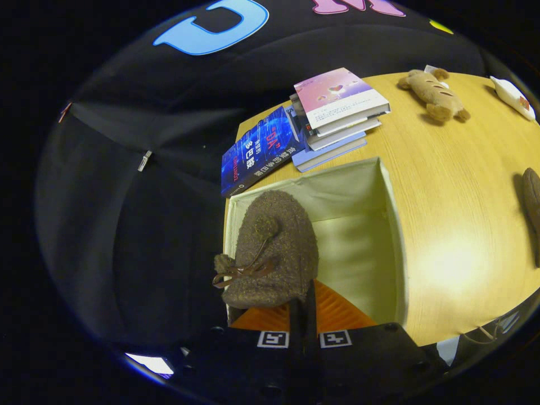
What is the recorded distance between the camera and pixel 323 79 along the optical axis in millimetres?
361

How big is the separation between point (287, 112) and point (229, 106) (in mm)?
369

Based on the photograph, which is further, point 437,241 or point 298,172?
point 298,172

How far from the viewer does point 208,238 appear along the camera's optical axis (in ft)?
2.838

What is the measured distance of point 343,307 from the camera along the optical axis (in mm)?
86

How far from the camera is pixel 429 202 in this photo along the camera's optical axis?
228mm

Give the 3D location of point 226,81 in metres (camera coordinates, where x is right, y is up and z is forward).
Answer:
(-0.183, 0.496, 0.515)

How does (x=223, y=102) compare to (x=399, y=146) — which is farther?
(x=223, y=102)

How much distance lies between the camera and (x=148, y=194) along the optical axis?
0.723m

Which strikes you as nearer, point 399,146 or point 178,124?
point 399,146

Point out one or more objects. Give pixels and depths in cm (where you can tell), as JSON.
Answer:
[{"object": "tan plush toy", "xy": [435, 94], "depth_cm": 20.0}, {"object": "small white packet", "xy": [513, 97]}, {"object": "light wooden table", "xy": [446, 185], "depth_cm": 21.1}, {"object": "open storage box", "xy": [392, 225]}, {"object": "slipper", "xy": [271, 253]}, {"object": "dark blue book", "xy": [260, 149], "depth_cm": 44.2}]

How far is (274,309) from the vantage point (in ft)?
0.323

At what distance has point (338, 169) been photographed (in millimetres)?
186

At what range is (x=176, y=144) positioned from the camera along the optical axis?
0.780m

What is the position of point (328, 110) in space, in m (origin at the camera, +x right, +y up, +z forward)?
(0.104, 0.209, 0.308)

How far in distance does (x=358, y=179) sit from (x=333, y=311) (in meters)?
0.168

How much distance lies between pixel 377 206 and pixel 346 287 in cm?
17.1

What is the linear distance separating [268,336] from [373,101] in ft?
1.284
